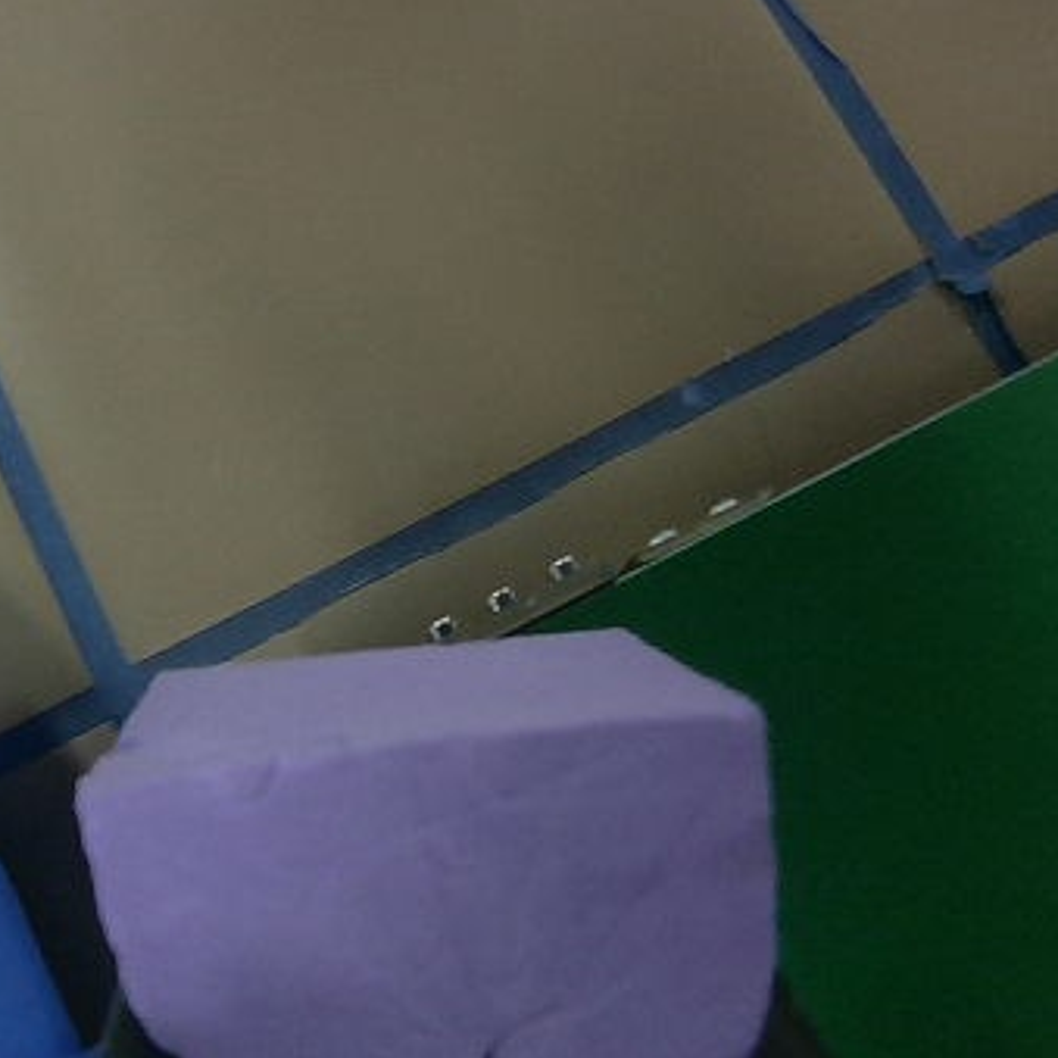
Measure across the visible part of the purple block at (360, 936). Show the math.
True size ~ 5.8 cm
Endpoints: (110, 936), (772, 936)
Size in pixels = 772 - 110 = 662 px
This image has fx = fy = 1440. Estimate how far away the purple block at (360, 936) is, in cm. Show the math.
Depth = focal length * true size / size in pixels = 1440 * 5.8 / 662 = 12.6 cm
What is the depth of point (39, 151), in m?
0.411
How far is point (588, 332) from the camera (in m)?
0.385
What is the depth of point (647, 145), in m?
0.396
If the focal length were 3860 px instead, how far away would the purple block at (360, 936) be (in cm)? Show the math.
Depth = focal length * true size / size in pixels = 3860 * 5.8 / 662 = 33.8 cm
